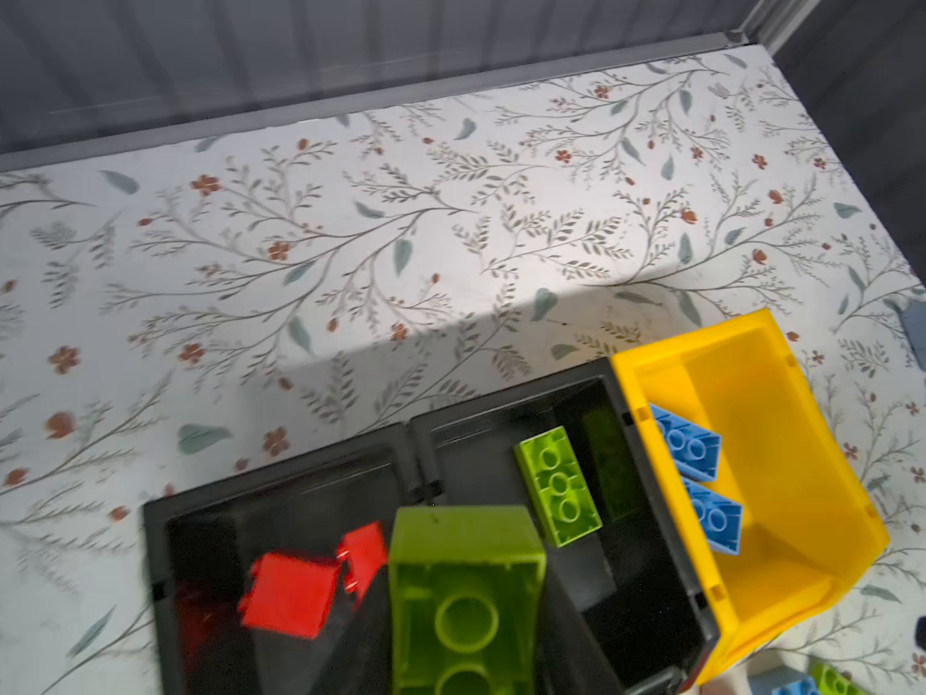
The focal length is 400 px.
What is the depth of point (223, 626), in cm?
20.2
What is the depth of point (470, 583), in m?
0.074
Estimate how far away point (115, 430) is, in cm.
25.0
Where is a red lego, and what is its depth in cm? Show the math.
Position in the image: (288, 600)
Edges: (252, 588), (332, 603)
Span in pixels = √((332 - 252)² + (603 - 588)²) = 81 px
Real span ≈ 4.2 cm
Depth = focal length · real span / span in pixels = 400 · 4.2 / 81 = 20.7 cm
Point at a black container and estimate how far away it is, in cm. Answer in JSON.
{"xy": [627, 575], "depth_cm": 24.5}
